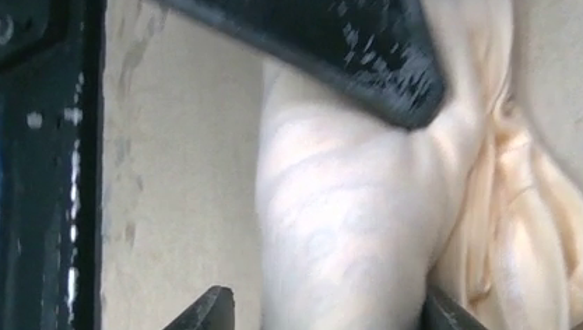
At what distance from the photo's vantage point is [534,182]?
0.137 metres

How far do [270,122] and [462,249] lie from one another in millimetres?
54

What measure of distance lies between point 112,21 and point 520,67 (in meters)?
0.186

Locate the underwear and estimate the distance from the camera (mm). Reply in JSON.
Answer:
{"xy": [357, 241], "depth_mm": 126}

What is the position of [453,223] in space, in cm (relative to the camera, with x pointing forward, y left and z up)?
(13.7, -3.7, -1.3)

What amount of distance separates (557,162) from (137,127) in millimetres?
163

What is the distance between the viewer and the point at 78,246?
25.1 centimetres

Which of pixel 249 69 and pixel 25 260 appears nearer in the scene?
pixel 249 69

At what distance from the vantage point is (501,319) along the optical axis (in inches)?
5.10

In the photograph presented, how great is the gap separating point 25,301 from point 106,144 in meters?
0.076

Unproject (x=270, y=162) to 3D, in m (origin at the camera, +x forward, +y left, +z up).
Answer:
(0.141, 0.005, 0.000)

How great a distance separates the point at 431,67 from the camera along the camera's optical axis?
137 mm

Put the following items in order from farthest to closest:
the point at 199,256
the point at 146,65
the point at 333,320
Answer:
the point at 146,65
the point at 199,256
the point at 333,320

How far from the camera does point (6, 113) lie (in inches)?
12.06

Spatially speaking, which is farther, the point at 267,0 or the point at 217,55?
the point at 217,55

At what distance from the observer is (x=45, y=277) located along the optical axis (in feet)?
0.846

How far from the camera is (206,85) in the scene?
8.95 inches

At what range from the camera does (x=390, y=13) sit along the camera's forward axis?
5.25 inches
